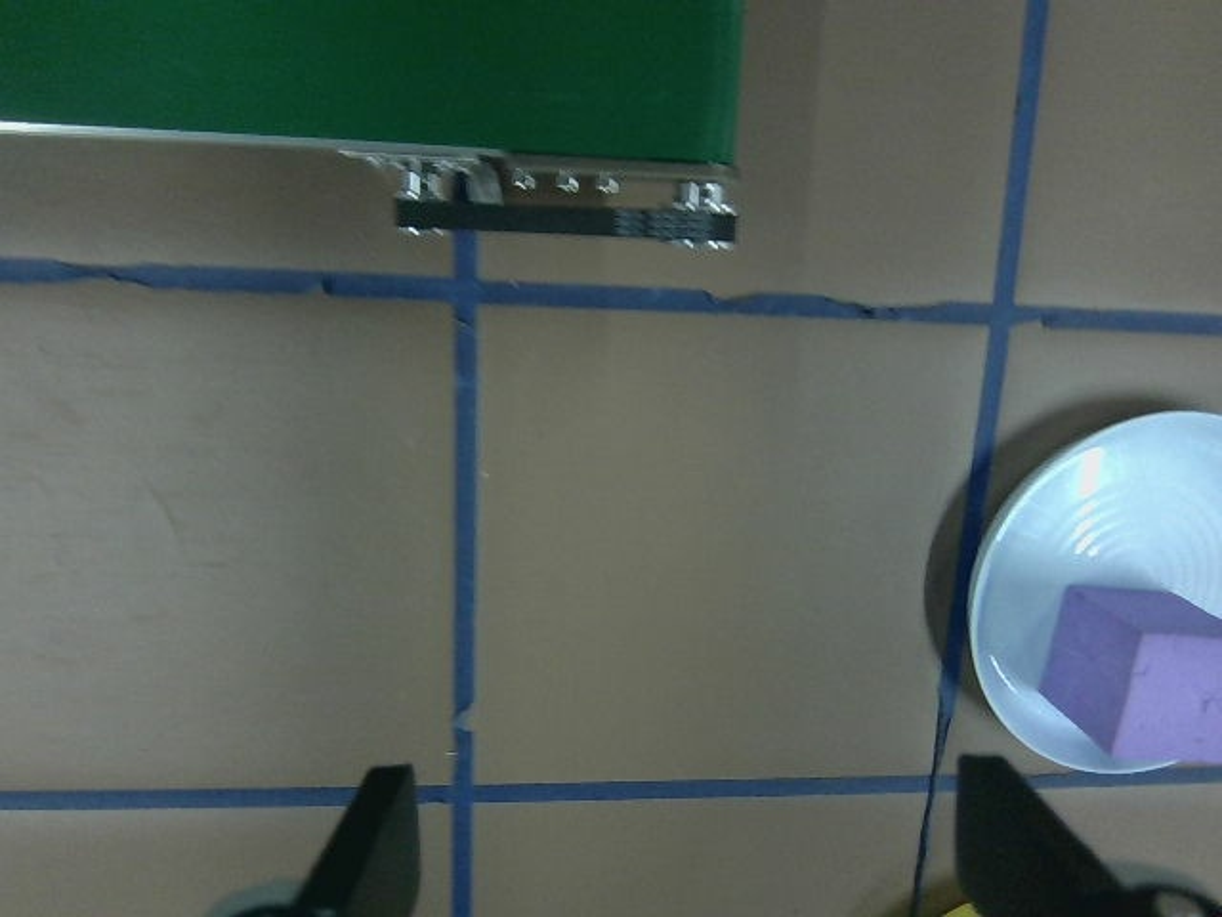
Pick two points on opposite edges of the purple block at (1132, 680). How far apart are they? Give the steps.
Actual size ≈ 8.1 cm
Endpoints: (1130, 757), (1135, 591)
Apparent size = √((1135 - 1130)² + (757 - 591)²) = 166 px
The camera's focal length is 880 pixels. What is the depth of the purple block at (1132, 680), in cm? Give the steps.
Depth = focal length · actual size / apparent size = 880 · 8.1 / 166 = 42.9 cm
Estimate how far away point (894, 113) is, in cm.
39.7
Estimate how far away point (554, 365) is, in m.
0.407
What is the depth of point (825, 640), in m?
0.455
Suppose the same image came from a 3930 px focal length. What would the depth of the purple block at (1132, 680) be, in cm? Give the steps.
Depth = focal length · actual size / apparent size = 3930 · 8.1 / 166 = 191.8 cm
